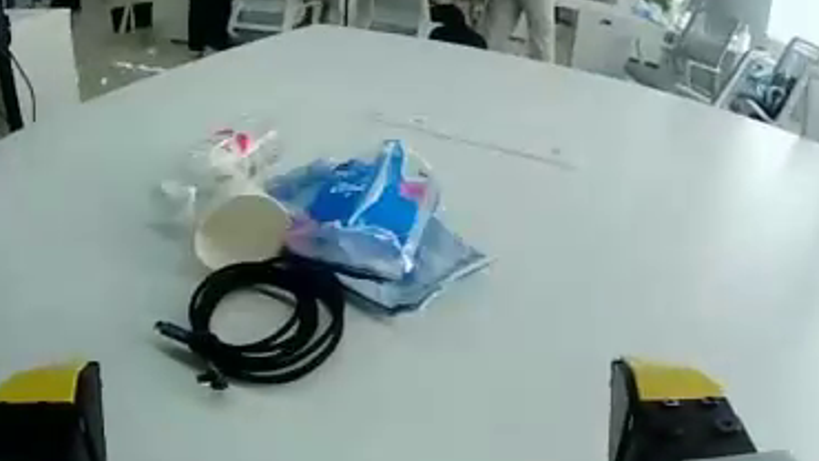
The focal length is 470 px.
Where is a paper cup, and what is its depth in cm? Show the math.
Position in the image: (242, 229)
Opposite edges: (196, 232), (289, 214)
Size in the image = √((289 − 196)² + (232 − 214)²) = 95 px
Actual size ≈ 7.5 cm
Distance from the camera = focal length × actual size ÷ size in the image = 470 × 7.5 ÷ 95 = 37.1 cm
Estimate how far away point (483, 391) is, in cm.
26.1
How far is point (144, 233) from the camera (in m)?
0.39
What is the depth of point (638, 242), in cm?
40.9
